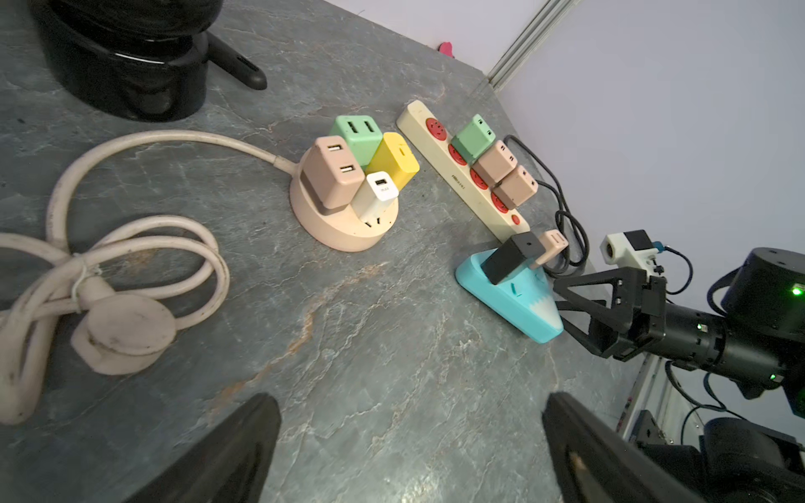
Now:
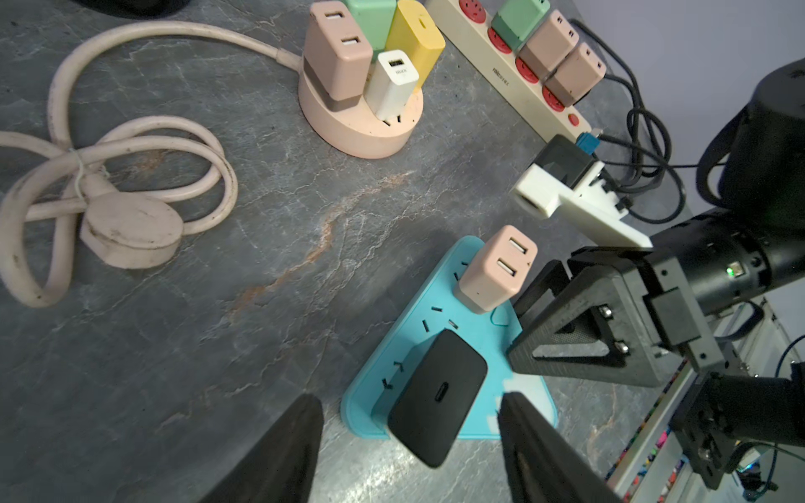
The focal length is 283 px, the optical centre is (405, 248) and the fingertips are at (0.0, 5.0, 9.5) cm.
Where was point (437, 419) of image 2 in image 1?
out of view
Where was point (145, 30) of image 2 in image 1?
[157, 137]
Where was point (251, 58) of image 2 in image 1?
[249, 160]
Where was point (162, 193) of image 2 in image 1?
[154, 290]
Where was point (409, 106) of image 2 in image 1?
[388, 211]
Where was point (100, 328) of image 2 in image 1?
[64, 440]
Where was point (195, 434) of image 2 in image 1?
out of view
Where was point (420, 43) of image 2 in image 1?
[400, 167]
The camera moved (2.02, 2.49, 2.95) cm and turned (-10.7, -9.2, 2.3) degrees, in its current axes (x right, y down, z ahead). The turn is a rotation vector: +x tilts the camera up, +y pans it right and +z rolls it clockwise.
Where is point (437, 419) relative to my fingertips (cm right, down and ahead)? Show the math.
Same point in image 1: out of view, so can't triangulate
Depth ≈ 12.0 cm
Right of the camera ≈ 1.3 cm
Down from the camera ≈ 6.8 cm
Offset = (right, down, depth) - fingertips = (1.3, 6.8, 12.0) - (0.0, 5.0, 9.5) = (1.3, 1.8, 2.5) cm
Would closing now pinch that exact spot? no
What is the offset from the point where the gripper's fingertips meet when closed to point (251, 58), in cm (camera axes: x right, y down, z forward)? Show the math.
Same point in image 1: (249, 160)
Lens distortion: small, but non-square pixels can throw off triangulation
Depth ≈ 22.4 cm
Right of the camera ≈ -12.3 cm
Down from the camera ≈ -14.1 cm
Offset = (right, down, depth) - fingertips = (-12.3, -14.1, 22.4) - (0.0, 5.0, 9.5) = (-12.3, -19.1, 12.9) cm
Would closing now pinch that exact spot? no
